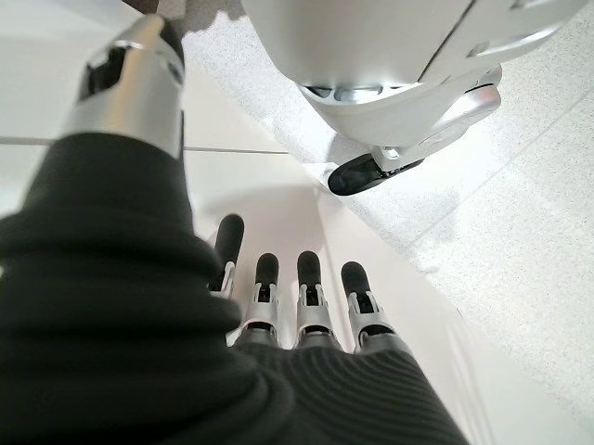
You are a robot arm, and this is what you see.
The distance from the camera to the spot at [387, 202] exceeds that to the spot at [79, 26] by 0.316 meters.
The spot at [327, 163] is at a depth of 0.571 meters.
The camera's distance to the spot at [569, 136] comes out to 0.498 meters.
The distance from the camera to the spot at [418, 239] is 0.572 meters.
The direct distance between the spot at [387, 202] and the spot at [79, 26] works out to 0.522 meters.
